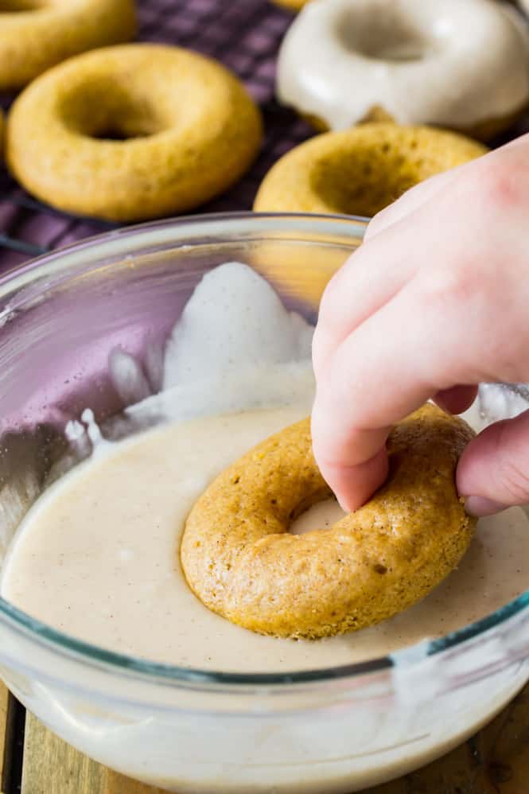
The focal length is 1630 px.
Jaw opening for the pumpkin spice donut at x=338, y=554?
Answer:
7.3 cm or so.
